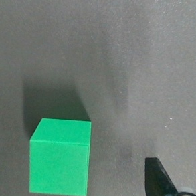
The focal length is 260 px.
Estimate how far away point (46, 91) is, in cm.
17.6
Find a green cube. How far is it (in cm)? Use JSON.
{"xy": [60, 156], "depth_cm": 15.0}
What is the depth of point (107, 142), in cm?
18.2
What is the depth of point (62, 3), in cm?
16.3
